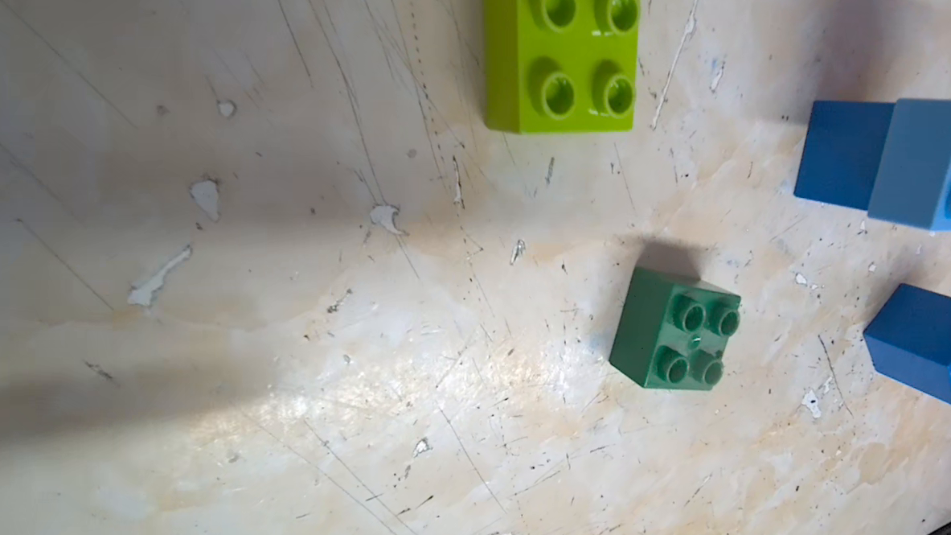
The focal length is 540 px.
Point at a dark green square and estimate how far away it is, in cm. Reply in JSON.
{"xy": [675, 327], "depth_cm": 16.2}
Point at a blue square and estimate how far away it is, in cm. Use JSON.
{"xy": [931, 339], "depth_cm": 23.8}
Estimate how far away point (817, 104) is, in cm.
18.9
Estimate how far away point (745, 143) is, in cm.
18.0
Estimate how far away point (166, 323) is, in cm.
11.4
